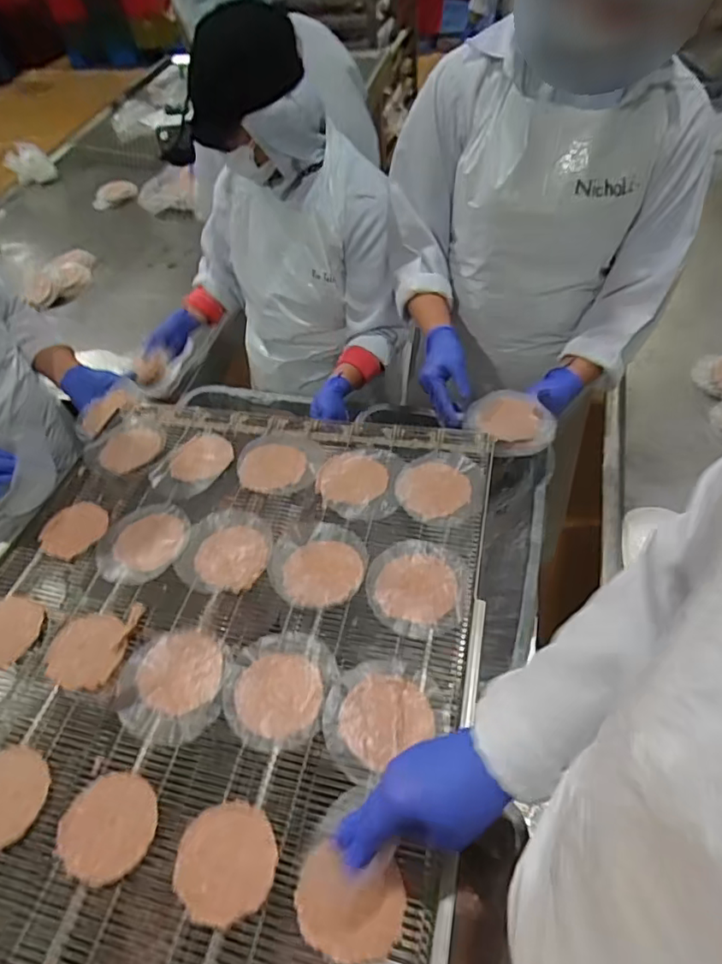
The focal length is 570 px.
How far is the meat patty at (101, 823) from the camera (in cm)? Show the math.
Edges: (108, 773), (108, 885)
Real span ≈ 10.3 cm
Apparent span = 885 - 773 = 112 px
Distance = focal length × real span / apparent span = 570 × 10.3 / 112 = 52.4 cm
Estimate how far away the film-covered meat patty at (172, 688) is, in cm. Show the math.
Edges: (175, 630), (174, 748)
Real span ≈ 12.5 cm
Apparent span = √((175 - 174)² + (748 - 630)²) = 118 px
Distance = focal length × real span / apparent span = 570 × 12.5 / 118 = 60.4 cm
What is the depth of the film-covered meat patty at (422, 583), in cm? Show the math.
Edges: (365, 586), (467, 586)
Real span ≈ 11.9 cm
Apparent span = 467 - 365 = 102 px
Distance = focal length × real span / apparent span = 570 × 11.9 / 102 = 66.5 cm
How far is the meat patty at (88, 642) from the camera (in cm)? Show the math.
Edges: (134, 603), (92, 691)
Real span ≈ 11.1 cm
Apparent span = √((134 - 92)² + (691 - 603)²) = 98 px
Distance = focal length × real span / apparent span = 570 × 11.1 / 98 = 64.6 cm
